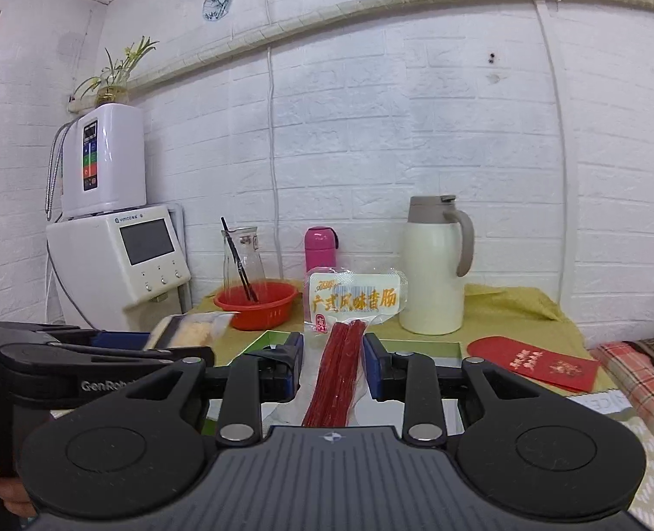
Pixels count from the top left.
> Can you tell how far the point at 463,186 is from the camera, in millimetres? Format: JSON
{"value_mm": 620}
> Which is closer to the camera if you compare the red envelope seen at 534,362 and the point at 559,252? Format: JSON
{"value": "red envelope seen at 534,362"}
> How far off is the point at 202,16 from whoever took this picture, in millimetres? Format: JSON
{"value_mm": 685}
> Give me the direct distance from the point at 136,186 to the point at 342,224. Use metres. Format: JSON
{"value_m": 0.550}
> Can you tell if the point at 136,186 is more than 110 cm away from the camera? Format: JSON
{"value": false}
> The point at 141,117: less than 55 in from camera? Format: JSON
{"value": true}
